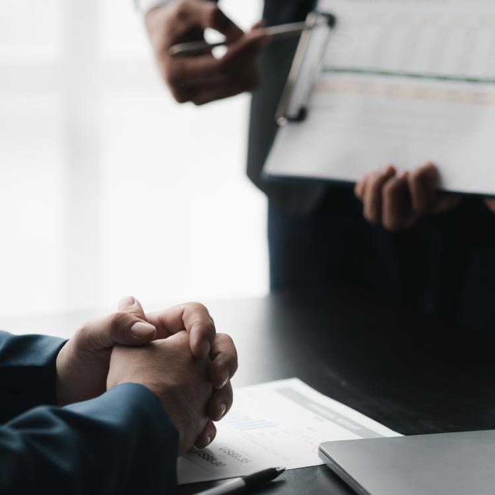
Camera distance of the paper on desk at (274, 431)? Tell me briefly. Roughly 90.4 centimeters from the viewpoint.
